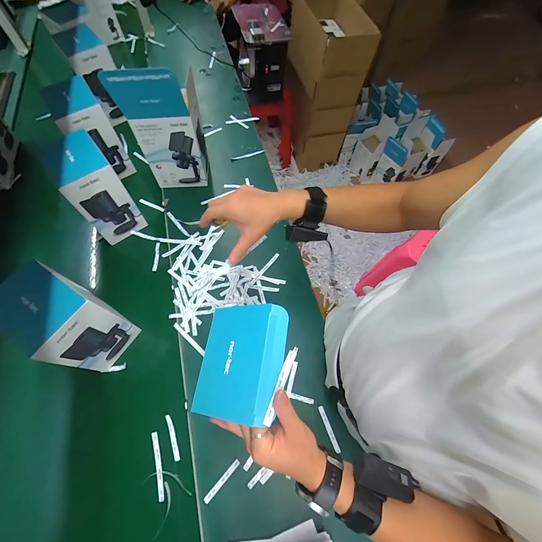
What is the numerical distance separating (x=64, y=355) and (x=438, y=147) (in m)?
1.933

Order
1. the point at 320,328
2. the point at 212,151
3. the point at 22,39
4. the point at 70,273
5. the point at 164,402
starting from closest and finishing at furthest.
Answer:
1. the point at 164,402
2. the point at 320,328
3. the point at 212,151
4. the point at 70,273
5. the point at 22,39

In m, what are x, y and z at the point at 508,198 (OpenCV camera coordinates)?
(0.210, -0.065, 0.249)

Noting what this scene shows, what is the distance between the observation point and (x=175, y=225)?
77.0 centimetres

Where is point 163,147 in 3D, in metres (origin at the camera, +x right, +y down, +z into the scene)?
(-0.285, -0.327, 0.697)

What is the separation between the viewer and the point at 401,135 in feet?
4.936

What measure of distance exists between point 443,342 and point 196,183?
749 millimetres

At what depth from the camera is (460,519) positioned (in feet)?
1.101

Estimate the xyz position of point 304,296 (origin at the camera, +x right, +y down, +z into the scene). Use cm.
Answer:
(8.4, 6.6, 70.9)

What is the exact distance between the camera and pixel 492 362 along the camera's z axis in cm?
23.6

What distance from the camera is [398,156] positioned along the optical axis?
1.523m

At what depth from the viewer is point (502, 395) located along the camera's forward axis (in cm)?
23.2

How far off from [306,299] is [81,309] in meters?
0.487

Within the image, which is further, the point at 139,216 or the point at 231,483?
the point at 139,216

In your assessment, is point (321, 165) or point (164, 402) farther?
point (321, 165)

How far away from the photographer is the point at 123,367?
1.981ft

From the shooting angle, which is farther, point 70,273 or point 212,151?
point 70,273

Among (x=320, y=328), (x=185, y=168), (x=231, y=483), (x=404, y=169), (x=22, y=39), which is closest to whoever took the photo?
(x=231, y=483)

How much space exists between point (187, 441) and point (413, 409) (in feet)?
1.495

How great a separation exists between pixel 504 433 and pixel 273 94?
1593 mm

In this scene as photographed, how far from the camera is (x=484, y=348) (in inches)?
9.50

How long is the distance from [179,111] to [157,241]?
1.104 ft

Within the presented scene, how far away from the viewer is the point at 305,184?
1.751 metres
